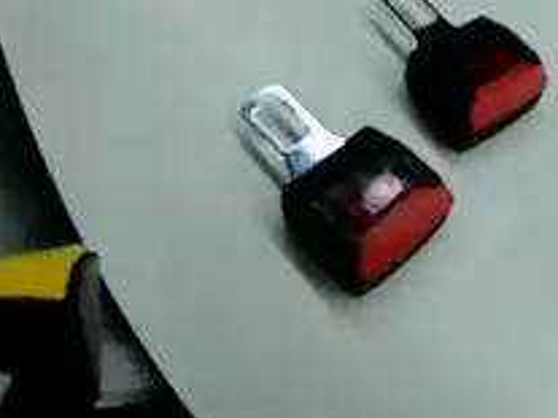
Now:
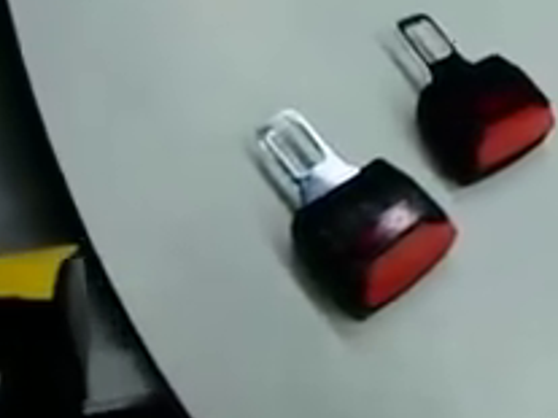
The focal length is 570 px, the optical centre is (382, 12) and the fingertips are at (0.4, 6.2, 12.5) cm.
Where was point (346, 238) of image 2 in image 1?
[337, 211]
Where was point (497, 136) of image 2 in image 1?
[488, 98]
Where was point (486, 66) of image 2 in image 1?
[473, 28]
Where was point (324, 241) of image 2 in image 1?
[316, 214]
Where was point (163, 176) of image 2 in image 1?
[150, 160]
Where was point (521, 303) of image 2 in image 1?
[522, 267]
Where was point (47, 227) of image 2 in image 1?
[29, 212]
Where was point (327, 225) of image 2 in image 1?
[317, 198]
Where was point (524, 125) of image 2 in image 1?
[516, 85]
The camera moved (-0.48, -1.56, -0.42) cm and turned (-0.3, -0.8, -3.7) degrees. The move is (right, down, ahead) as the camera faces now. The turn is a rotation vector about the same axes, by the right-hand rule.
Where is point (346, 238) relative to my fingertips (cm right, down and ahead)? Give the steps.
In image 1: (337, 211)
Lens distortion: too large to triangulate
Depth: about 19.3 cm
Right of the camera: about -1.3 cm
Down from the camera: about 8.1 cm
Offset = (right, down, depth) - fingertips = (-1.3, 8.1, 19.3) - (0.4, 6.2, 12.5) = (-1.7, 1.9, 6.8) cm
Between the fingers? no
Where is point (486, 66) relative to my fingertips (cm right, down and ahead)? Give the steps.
In image 1: (473, 28)
Lens distortion: small
With the camera's turn undone = (473, 28) rotated by (0.3, 0.8, 3.7) degrees = (480, 31)
Parallax in y = 31 - 66 = -35 px
Pixels from centre = 31 - 12 = 19 px
Depth = (focal length * move down - pixels from centre * move ahead) / parallax = (570 * (-1.56) - 19 * (-0.42)) / (-35) = (-889.2 - (-7.98)) / (-35) = -881.22 / (-35) = 25.2 cm
Right of the camera = (x - centre x) * depth / focal length = (486 - 382) * 25.2 / 570 = 4.6 cm
Down from the camera = (y - centre y) * depth / focal length = (66 - 12) * 25.2 / 570 = 2.4 cm
Offset = (right, down, depth) - fingertips = (4.6, 2.4, 25.2) - (0.4, 6.2, 12.5) = (4.2, -3.8, 12.7) cm
Between the fingers? no
